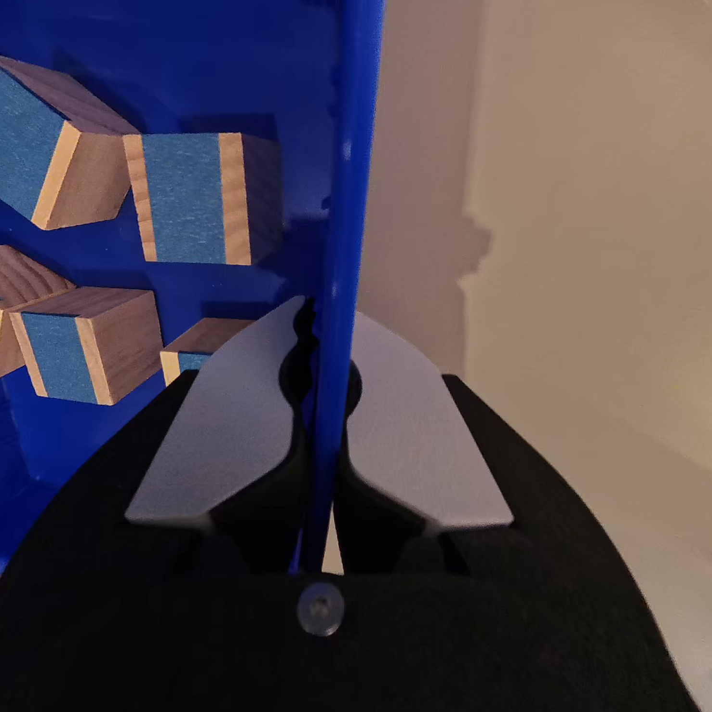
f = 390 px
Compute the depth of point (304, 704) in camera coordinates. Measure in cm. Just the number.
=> 4.3
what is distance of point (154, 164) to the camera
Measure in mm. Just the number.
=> 111
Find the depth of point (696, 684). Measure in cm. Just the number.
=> 29.6
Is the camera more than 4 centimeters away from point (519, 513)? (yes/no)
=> yes
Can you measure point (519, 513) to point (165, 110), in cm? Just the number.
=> 16.9
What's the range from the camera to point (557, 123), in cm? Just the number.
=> 14.5
